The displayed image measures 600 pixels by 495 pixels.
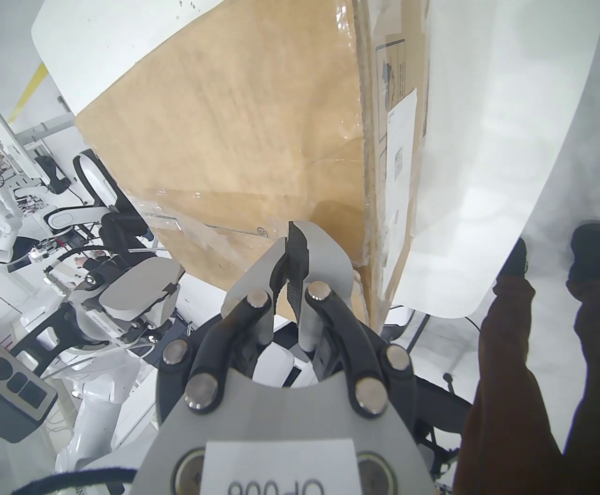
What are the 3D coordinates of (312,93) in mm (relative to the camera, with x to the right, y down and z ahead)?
(8, -57, 86)

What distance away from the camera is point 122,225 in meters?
1.855

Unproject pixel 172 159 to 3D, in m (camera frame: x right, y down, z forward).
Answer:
(-0.089, -0.060, 0.166)

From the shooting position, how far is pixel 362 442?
0.049 meters

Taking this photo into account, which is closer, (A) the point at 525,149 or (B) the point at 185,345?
(B) the point at 185,345

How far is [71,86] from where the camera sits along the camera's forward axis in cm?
50.7

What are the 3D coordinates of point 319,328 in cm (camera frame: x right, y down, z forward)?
(1.0, 3.3, 8.2)

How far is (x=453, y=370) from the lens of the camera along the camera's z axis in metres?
1.334

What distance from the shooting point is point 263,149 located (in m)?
0.114

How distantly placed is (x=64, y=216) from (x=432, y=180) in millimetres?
2491

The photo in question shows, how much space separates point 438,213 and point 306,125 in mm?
218

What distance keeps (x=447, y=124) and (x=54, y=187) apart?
180.59 inches

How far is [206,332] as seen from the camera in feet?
0.253

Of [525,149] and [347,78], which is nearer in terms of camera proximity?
[347,78]

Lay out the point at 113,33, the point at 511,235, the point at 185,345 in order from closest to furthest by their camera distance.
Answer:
the point at 185,345 → the point at 511,235 → the point at 113,33

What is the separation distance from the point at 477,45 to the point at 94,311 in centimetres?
36.5

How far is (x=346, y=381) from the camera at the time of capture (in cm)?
6.1

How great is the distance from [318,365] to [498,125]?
0.226 meters

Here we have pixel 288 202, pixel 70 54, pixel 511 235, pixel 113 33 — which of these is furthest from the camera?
pixel 70 54

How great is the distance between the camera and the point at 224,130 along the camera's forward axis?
0.120 metres

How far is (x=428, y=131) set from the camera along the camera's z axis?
0.649 feet

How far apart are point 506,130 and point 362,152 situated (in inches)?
6.76

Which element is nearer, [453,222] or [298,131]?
[298,131]
